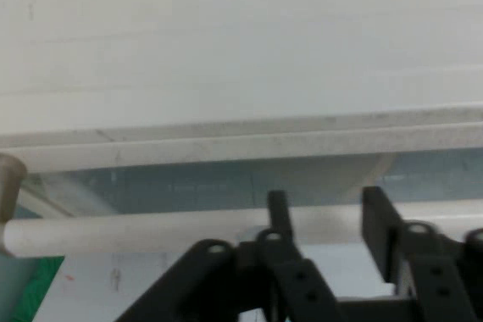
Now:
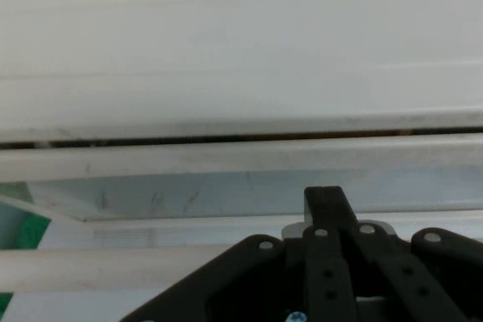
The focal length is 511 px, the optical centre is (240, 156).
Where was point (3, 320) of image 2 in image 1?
out of view
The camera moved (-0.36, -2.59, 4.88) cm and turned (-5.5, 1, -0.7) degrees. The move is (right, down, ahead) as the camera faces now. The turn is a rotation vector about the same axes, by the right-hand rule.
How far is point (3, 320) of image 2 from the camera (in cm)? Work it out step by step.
In image 1: out of view, so can't triangulate
Estimated depth ≈ 51.2 cm
